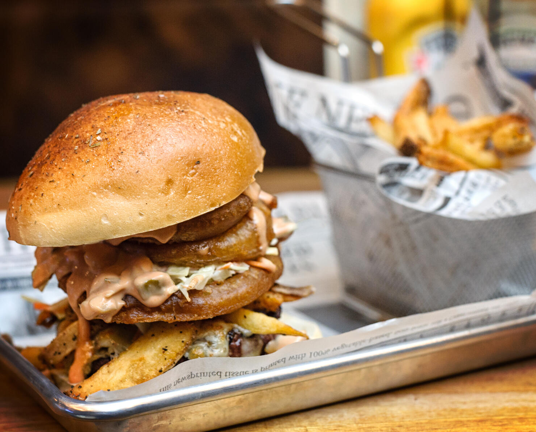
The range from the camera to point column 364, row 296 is 56.4 cm.
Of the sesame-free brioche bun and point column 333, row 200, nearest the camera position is the sesame-free brioche bun.
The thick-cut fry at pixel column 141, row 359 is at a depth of 37.8 cm.
